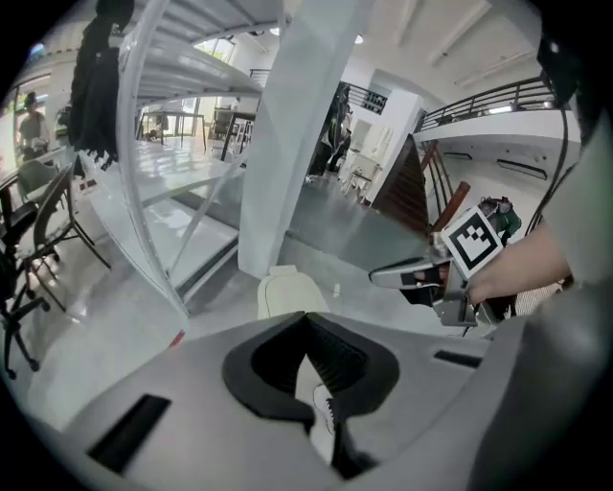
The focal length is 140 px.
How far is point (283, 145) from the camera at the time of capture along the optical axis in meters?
0.471

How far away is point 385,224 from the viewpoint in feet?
6.203

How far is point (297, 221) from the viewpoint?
1123mm

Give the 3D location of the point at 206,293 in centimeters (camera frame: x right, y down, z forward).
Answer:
(-58.8, 30.5, 72.4)

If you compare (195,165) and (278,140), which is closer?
(278,140)

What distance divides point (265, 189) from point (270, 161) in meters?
0.119

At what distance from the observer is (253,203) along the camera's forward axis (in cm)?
63.7

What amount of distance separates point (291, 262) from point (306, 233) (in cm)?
23.3

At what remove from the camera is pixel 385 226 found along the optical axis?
183.0cm

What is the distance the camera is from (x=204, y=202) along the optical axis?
0.493 metres

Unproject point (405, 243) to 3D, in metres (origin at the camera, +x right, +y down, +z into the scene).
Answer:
(1.271, 0.011, 1.629)

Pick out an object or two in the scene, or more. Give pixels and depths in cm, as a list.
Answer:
- white pillar [297, 126]: 42.5 cm
- bin [286, 292]: 44.9 cm

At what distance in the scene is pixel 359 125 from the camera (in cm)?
416.1

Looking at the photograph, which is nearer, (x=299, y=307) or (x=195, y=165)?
(x=299, y=307)

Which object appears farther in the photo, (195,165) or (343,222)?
(343,222)

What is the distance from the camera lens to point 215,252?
75.3 centimetres

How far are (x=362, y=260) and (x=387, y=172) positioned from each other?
1.796 meters

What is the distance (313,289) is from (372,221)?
64.22 inches
